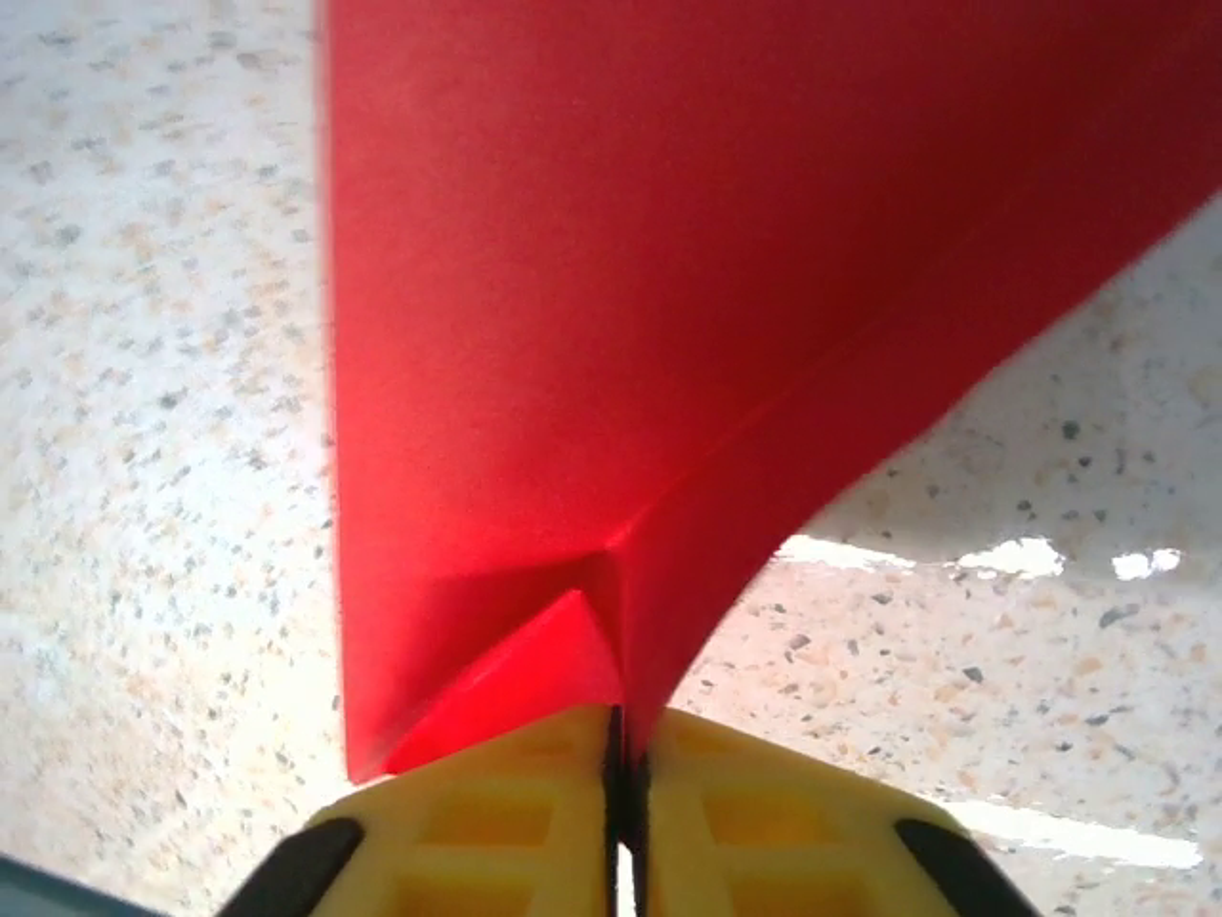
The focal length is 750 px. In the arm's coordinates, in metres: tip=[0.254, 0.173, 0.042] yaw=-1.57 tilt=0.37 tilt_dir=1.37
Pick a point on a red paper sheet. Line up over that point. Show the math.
Red paper sheet: at (673, 258)
Spot straight below the gripper: (703, 594)
Gap right in the picture: about -0.004 m
Gap up in the picture: about 0.055 m
Picture right, in the arm's axes = (cos(yaw), sin(yaw)) = (cos(-1.57), sin(-1.57)) = (0.001, -1.000)
Picture up, in the arm's axes = (-sin(yaw), cos(yaw)) = (1.000, 0.001)
Move = gap right * picture right + gap up * picture up = -0.004 * (0.001, -1.000) + 0.055 * (1.000, 0.001) = (0.055, 0.004) m
Goal = tip + move = (0.254, 0.173) + (0.055, 0.004) = (0.309, 0.177) m
Distance to move = sqrt(0.055^2 + 0.004^2) = 0.055 m
Lined up before the move (within 0.02 m)? 0.055 >= 0.02, so no
